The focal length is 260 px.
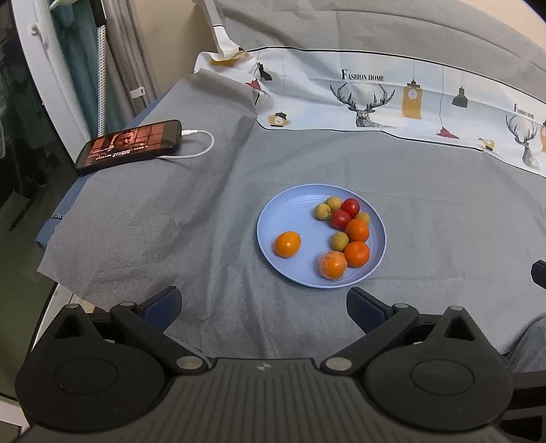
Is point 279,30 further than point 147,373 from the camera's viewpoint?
Yes

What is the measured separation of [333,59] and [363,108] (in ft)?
0.537

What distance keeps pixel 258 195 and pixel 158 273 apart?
243 mm

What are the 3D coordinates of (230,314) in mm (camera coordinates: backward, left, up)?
(-314, 46, -112)

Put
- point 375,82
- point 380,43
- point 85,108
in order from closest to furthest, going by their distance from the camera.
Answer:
point 380,43 < point 375,82 < point 85,108

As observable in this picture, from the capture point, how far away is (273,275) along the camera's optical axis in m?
0.338

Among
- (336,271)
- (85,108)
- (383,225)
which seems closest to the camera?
(336,271)

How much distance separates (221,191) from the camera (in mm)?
416

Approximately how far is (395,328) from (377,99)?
694mm

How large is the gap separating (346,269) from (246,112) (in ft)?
1.131

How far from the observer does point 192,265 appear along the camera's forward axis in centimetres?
31.3

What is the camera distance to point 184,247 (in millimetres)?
309

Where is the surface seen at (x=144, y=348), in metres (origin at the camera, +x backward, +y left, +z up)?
(-0.066, 0.037, -0.037)

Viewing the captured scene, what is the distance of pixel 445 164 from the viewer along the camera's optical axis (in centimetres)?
46.8

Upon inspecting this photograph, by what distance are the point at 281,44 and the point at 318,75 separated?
0.128 metres

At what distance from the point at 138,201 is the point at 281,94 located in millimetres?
525

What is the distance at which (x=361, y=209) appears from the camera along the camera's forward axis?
390 mm

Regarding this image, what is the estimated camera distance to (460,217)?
0.375 m

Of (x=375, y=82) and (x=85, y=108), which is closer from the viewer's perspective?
(x=375, y=82)

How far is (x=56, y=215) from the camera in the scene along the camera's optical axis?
0.230 m

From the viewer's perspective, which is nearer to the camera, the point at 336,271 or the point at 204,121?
the point at 336,271

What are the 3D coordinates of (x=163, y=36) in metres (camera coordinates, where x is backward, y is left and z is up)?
(-0.692, 0.385, 0.719)

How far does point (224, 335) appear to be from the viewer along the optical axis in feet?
0.979
